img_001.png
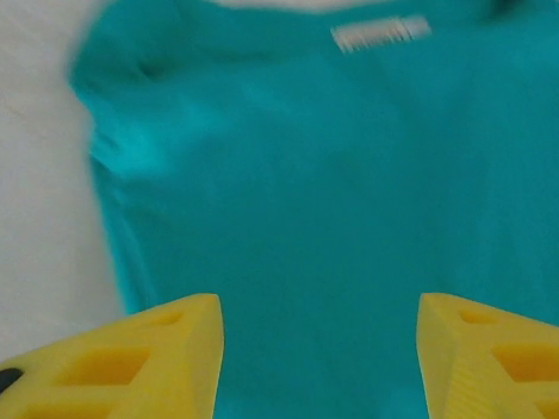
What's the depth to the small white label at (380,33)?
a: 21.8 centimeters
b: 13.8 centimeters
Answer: a
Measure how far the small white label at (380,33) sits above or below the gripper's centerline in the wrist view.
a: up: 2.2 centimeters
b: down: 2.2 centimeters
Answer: a
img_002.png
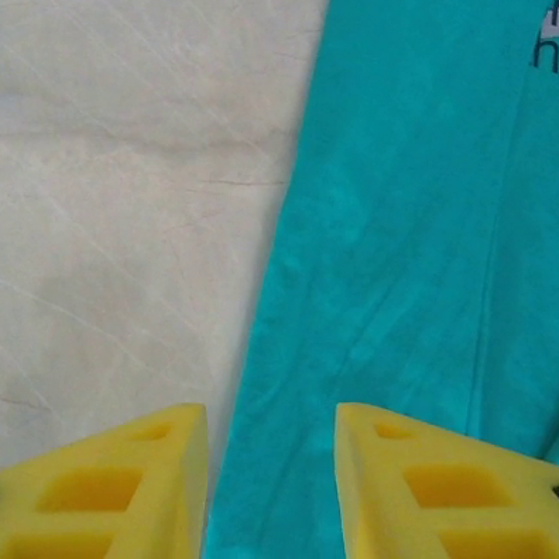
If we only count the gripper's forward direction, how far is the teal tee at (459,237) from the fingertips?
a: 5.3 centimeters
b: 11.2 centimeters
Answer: b
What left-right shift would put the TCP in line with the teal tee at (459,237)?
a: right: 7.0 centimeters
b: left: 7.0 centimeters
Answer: a
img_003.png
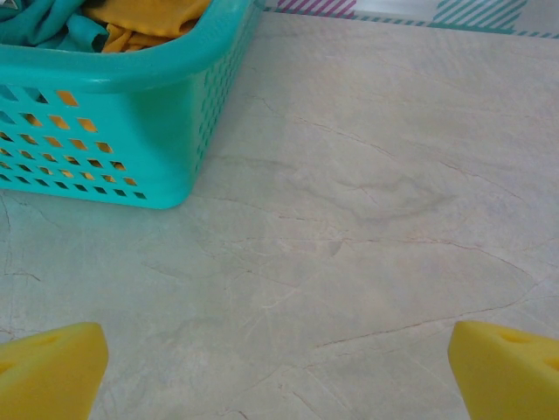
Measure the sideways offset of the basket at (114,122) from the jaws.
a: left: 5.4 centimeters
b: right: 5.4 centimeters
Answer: a
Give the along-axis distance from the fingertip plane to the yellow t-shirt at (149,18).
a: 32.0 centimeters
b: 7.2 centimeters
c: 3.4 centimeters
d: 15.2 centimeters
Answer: d
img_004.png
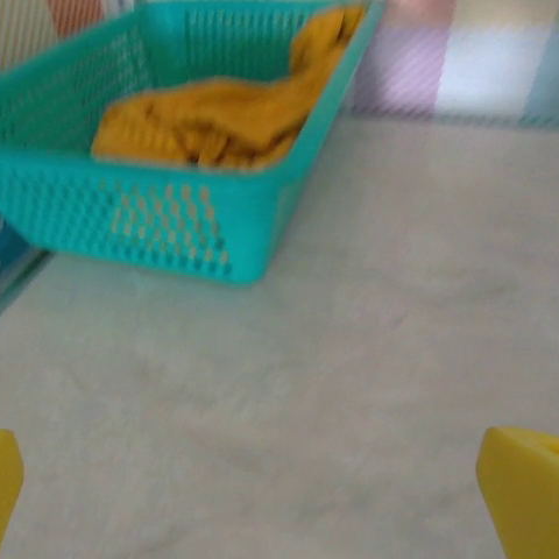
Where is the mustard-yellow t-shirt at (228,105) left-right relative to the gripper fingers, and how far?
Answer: left: 1.2 centimeters
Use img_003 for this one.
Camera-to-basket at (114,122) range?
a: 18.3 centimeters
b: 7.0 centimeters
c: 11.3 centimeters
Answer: c
